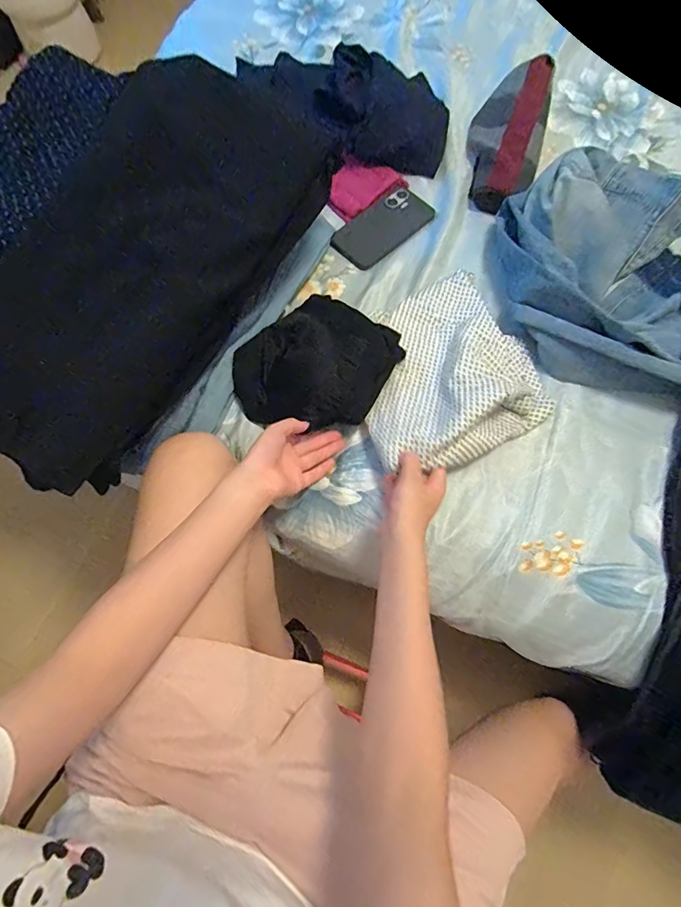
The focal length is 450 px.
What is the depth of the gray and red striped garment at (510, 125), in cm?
73.2
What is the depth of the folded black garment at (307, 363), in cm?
56.3
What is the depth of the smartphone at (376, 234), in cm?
70.1
